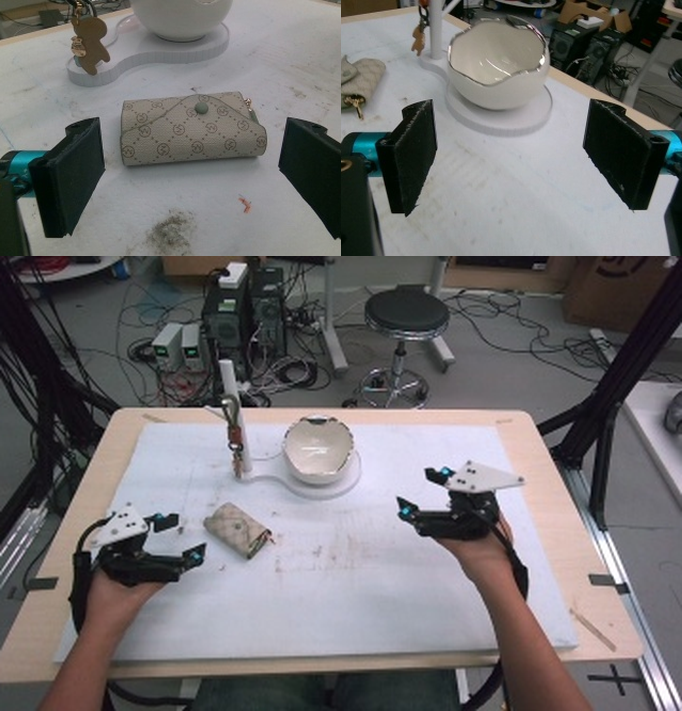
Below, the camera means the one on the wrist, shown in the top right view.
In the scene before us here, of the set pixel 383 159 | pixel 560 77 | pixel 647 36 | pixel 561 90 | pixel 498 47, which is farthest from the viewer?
pixel 647 36

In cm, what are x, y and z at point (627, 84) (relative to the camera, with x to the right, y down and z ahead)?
(86.8, -32.7, 182.2)

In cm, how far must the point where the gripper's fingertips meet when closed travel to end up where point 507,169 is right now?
16.4

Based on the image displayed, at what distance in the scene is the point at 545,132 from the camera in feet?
1.084

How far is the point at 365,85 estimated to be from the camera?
11.40 inches

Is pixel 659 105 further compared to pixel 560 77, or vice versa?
pixel 659 105

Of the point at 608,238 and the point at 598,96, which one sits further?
the point at 598,96

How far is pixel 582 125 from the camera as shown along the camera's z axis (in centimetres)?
35.9

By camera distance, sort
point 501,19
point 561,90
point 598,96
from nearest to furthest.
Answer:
point 501,19
point 561,90
point 598,96

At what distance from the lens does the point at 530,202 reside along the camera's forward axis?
24.7 cm

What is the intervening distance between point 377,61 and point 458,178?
24.2 cm

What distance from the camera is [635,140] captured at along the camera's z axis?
0.278 feet

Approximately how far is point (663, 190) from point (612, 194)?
0.237ft

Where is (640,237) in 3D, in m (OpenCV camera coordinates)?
(0.130, 0.111, 0.245)

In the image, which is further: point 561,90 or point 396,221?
point 561,90

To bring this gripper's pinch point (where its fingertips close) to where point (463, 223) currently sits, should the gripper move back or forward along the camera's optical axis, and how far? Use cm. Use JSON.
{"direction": "forward", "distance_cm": 9.9}

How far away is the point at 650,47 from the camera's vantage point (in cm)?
243.2

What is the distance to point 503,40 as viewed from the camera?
1.095ft

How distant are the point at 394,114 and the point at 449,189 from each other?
138 mm

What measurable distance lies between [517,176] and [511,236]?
0.068 metres

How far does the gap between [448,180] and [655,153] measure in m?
0.203

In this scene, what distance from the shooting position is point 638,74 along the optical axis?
1663 millimetres

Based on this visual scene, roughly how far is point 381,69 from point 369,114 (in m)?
0.088

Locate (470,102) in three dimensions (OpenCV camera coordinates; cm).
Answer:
(-5.8, -3.5, 32.2)

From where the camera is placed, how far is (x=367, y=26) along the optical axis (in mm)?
472

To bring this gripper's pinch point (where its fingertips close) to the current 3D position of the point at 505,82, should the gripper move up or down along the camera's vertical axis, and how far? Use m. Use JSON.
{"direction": "up", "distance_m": 0.059}

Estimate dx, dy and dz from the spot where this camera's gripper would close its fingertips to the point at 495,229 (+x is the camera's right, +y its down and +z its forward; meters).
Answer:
(-0.014, 0.086, 0.104)
